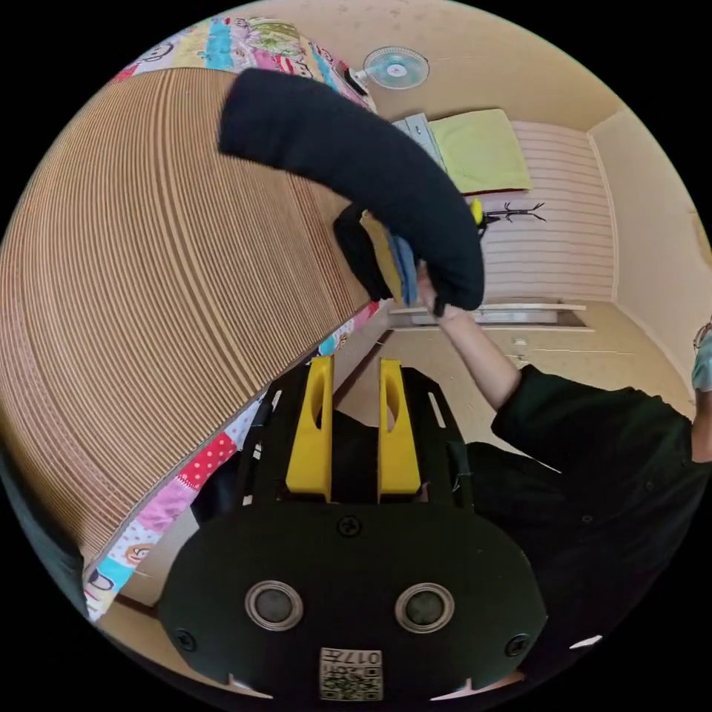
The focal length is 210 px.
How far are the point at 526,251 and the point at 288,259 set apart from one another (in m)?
2.459

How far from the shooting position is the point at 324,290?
0.477 m

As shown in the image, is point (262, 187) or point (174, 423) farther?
point (262, 187)

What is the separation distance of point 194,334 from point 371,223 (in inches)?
19.00

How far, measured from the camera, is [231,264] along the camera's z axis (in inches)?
10.94

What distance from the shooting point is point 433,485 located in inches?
2.37

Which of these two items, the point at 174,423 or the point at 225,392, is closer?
the point at 174,423

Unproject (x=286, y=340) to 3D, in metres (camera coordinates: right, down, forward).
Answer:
(-0.136, -0.041, 0.378)

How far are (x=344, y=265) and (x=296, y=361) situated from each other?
12.30 inches

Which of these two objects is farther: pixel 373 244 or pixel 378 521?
pixel 373 244

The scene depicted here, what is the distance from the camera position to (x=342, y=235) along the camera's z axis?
49.7 centimetres

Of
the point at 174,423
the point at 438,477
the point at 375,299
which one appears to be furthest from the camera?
the point at 375,299

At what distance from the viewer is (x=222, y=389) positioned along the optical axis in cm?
27.2

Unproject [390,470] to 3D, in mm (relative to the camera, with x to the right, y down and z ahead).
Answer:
(11, 37, 65)

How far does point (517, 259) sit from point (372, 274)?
7.058 ft

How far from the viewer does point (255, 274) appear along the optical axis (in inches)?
12.49

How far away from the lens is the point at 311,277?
439mm

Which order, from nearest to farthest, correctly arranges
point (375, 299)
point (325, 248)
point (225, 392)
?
point (225, 392) < point (325, 248) < point (375, 299)

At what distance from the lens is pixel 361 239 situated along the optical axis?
513mm

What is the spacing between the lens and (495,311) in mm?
1860

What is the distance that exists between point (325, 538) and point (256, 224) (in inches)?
17.15

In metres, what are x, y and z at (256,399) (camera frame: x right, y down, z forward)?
(-0.169, 0.061, 0.321)

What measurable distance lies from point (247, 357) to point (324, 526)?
0.319 metres
